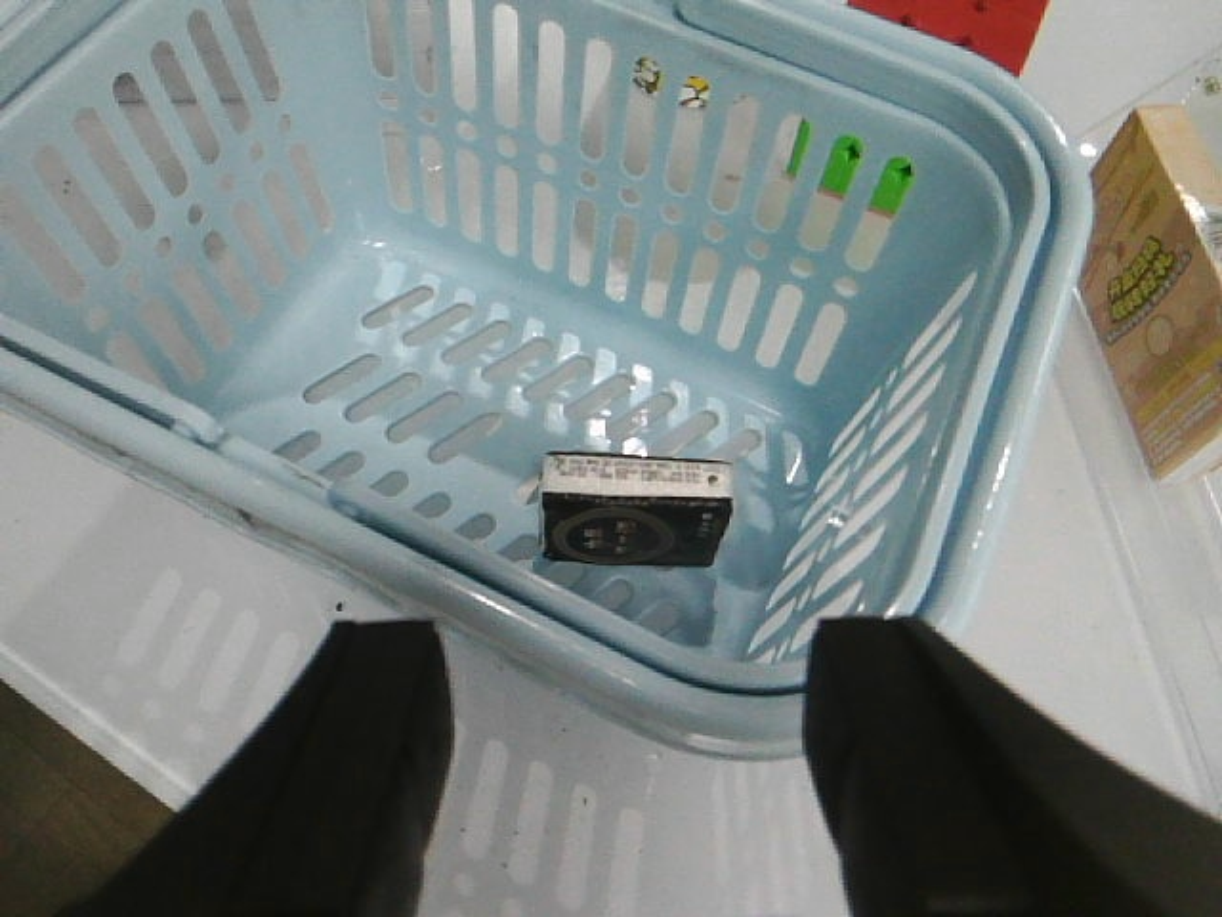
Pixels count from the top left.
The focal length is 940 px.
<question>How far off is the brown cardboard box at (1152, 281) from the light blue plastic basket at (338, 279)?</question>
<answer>about 14.9 in</answer>
